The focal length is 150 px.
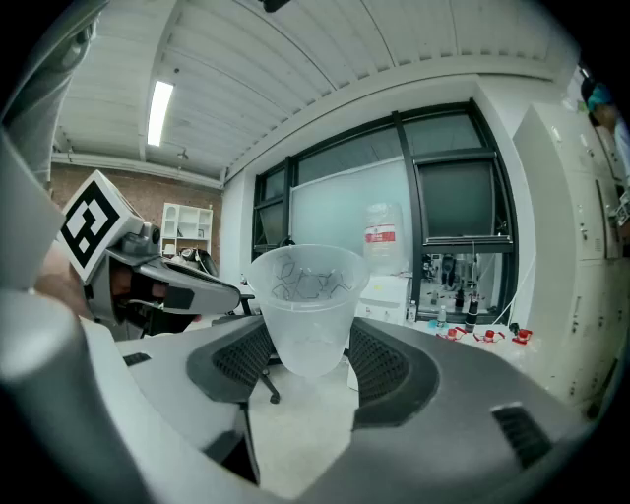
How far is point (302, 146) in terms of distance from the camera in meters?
1.97

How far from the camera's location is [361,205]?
1.58 meters

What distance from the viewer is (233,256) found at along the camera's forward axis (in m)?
2.67

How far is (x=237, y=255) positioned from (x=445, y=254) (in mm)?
3003

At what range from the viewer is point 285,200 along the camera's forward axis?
7.241 feet

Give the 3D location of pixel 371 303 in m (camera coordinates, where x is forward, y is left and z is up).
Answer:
(0.824, -0.339, -0.327)

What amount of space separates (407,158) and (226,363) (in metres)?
1.75

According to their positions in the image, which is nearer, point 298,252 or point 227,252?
point 298,252

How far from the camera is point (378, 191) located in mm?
1463

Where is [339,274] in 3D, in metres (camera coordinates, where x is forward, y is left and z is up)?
(0.101, -0.017, -0.018)

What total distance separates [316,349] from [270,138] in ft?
8.81

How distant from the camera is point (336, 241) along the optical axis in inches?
69.72

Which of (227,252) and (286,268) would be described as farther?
(227,252)

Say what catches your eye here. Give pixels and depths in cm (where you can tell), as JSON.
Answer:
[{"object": "clear plastic cup", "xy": [308, 307]}, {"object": "dispenser", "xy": [386, 285], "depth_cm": 75.9}]

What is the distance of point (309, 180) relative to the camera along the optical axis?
2.11 meters

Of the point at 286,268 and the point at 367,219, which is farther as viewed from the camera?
the point at 367,219

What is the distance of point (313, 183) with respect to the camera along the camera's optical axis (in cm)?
199.5

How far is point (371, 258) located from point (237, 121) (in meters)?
2.50
